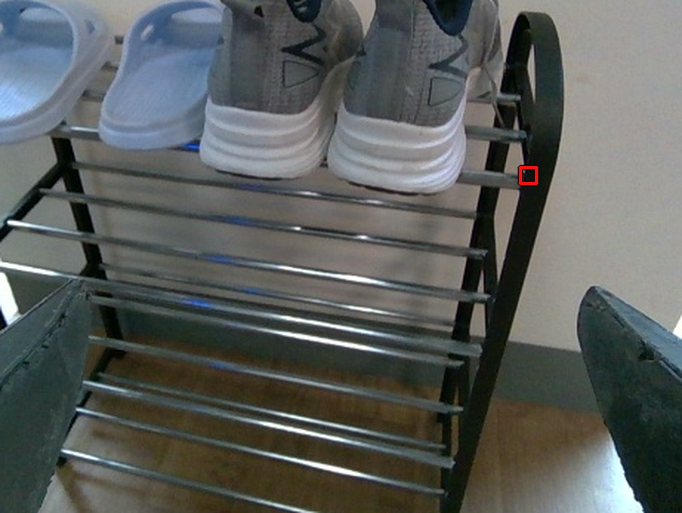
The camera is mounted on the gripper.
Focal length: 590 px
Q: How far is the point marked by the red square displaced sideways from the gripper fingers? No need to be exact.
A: It comes to 132 mm to the right.
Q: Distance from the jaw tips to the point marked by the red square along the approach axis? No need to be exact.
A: 219 mm from the fingertips.
